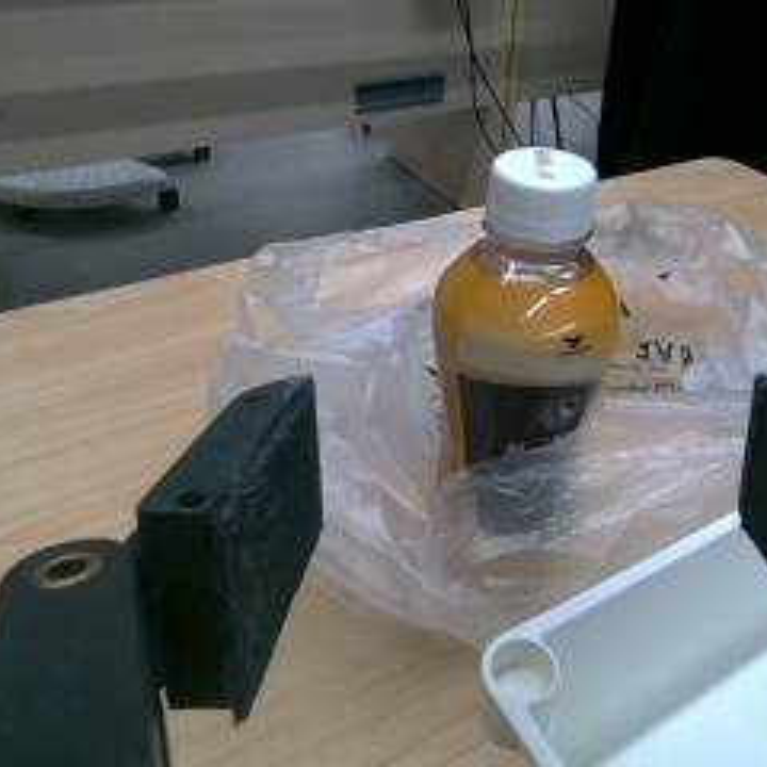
Q1. Set the gripper width for the white cap: how wide is it? In metres, please.
A1. Around 0.028 m.

Q2. What's the grasp width for the bottle? In metres, please.
A2. Around 0.054 m.

Q3. Sanity check: how long is the bottle really? In metres, please.
A3. Around 0.087 m.

Q4. camera to the white cap distance pls
In metres, please.
A4. Around 0.183 m.

